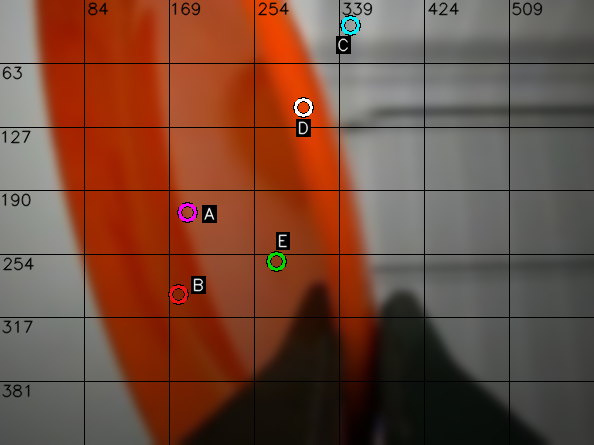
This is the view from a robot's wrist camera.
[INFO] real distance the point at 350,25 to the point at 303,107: 0.46 m
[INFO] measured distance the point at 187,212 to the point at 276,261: 0.04 m
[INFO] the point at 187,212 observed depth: 0.21 m
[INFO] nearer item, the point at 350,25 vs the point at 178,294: The point at 178,294
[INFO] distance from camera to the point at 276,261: 0.18 m
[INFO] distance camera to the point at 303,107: 0.11 m
